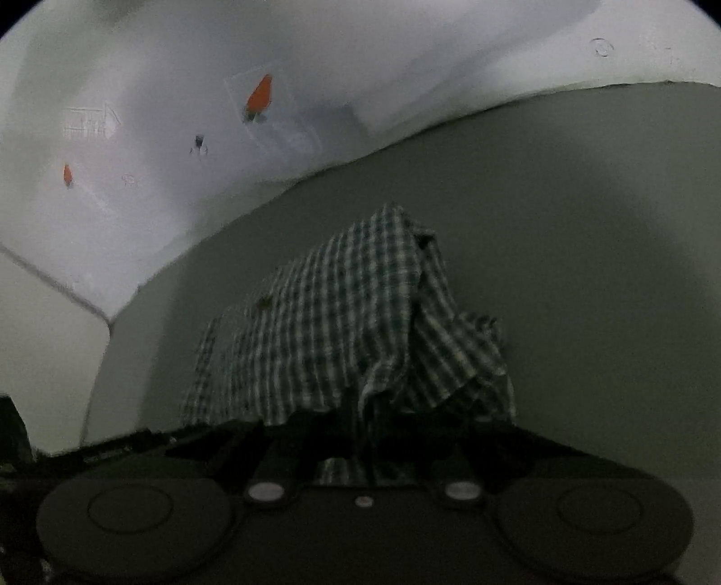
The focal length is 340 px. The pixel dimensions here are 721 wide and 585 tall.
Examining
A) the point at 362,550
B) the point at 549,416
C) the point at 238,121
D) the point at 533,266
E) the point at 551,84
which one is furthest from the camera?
the point at 238,121

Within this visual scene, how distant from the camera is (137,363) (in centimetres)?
43.2

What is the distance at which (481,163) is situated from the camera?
301 mm

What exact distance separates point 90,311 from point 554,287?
0.967 metres

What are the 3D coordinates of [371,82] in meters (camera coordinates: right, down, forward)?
(0.005, -0.256, 0.306)

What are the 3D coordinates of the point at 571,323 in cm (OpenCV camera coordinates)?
(12.9, 0.6, 18.5)

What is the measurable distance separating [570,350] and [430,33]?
1.052 feet

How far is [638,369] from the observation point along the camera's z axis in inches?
5.86

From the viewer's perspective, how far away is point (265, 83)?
0.309 meters

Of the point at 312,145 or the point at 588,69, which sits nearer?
the point at 588,69

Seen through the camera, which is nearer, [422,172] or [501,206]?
[501,206]

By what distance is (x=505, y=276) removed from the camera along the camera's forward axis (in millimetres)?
226

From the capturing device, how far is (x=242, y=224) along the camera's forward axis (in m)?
0.477

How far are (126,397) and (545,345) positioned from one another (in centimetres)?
53.0

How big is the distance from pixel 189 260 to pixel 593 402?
1.903ft

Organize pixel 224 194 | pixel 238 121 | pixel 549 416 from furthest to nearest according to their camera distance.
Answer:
pixel 224 194, pixel 238 121, pixel 549 416

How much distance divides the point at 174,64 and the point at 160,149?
0.145 metres

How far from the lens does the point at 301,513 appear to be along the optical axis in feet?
0.165

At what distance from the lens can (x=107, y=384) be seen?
46.6 cm

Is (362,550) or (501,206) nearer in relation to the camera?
(362,550)

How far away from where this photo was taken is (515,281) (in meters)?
0.220

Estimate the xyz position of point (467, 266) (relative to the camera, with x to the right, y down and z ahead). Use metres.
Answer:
(0.076, -0.037, 0.246)

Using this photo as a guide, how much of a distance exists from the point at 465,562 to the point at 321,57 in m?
0.402
